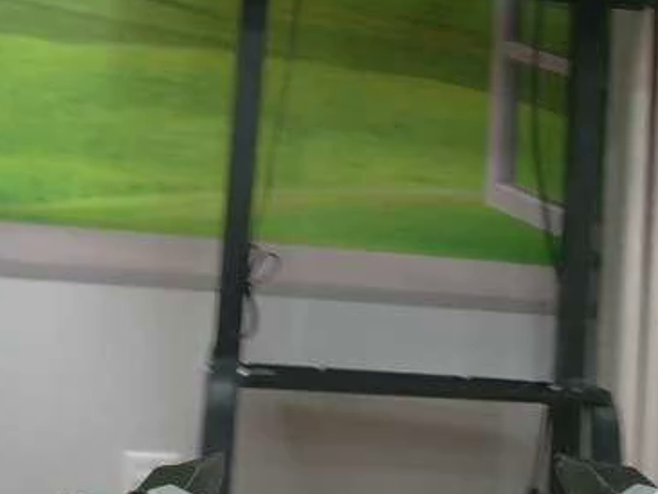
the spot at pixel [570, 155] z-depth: 43.3 inches.
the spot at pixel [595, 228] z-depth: 46.1 inches.
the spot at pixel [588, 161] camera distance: 42.8 inches.
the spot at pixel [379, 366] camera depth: 45.3 inches.
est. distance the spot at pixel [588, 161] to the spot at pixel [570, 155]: 1.1 inches.
